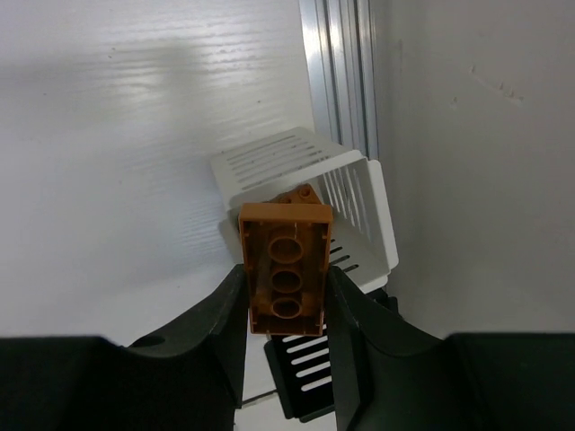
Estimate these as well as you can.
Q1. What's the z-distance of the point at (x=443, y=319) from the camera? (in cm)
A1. 30.8 cm.

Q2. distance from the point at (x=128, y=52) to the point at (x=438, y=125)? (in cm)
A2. 20.8 cm.

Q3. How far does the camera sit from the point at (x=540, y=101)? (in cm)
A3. 16.5 cm.

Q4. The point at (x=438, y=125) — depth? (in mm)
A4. 241 mm.

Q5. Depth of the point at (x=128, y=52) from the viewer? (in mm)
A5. 218 mm.

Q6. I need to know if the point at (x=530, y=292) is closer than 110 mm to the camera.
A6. No.

